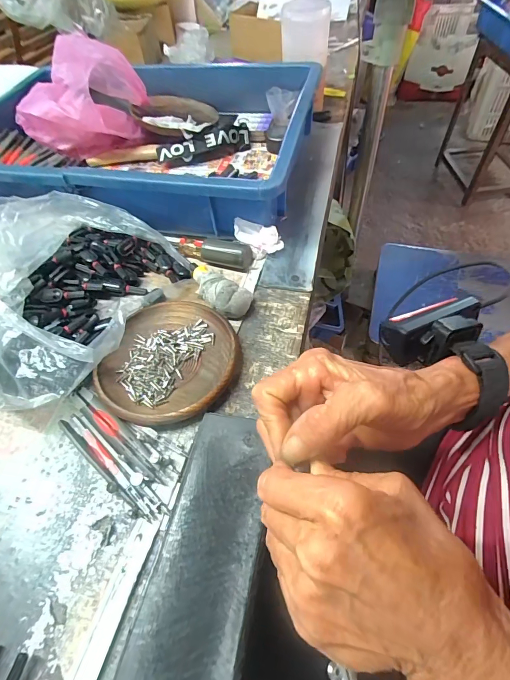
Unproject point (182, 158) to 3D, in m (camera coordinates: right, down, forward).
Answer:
(-0.095, -0.237, 0.476)

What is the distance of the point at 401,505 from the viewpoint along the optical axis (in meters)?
0.16

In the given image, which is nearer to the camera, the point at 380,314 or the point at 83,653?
the point at 83,653

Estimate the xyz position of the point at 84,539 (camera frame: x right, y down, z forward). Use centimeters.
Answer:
(-11.0, 12.9, 23.6)

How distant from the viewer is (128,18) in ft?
2.28

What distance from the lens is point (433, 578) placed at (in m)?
0.14

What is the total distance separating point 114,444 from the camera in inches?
10.30

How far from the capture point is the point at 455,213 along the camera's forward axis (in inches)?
54.04

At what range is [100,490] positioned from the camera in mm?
254

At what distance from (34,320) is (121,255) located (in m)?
0.10

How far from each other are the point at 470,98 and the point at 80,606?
2325 mm

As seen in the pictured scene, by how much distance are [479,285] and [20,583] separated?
3.707 ft

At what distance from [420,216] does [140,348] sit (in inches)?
54.37

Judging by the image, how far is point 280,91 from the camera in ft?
1.48

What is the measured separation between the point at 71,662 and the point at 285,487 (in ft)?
0.53

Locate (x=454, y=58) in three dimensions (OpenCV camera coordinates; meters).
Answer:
(0.927, -1.307, 1.693)

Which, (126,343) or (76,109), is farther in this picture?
(76,109)

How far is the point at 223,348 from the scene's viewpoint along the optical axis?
30.4cm

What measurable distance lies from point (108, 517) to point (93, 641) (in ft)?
0.21

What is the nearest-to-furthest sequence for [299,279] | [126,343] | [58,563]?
[58,563]
[126,343]
[299,279]

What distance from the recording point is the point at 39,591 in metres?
0.22

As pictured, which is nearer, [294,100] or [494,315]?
[294,100]

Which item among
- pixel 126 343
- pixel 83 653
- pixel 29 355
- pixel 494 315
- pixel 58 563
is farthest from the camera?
pixel 494 315
